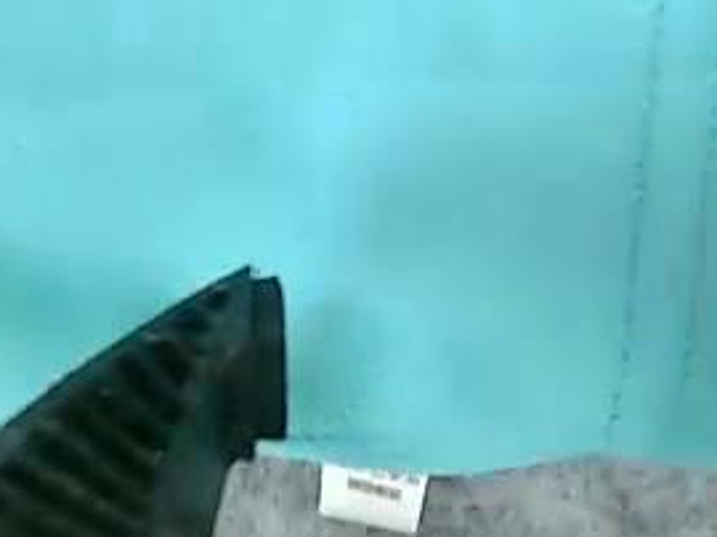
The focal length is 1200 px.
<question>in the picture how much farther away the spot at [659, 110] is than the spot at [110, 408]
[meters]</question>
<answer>0.037 meters.</answer>
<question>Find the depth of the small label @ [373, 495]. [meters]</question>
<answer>0.171 meters.</answer>
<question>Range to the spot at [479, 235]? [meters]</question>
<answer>0.155 meters.</answer>
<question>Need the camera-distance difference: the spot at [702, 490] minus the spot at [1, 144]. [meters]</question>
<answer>0.023 meters.</answer>
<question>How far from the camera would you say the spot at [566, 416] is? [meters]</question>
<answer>0.166 meters.</answer>
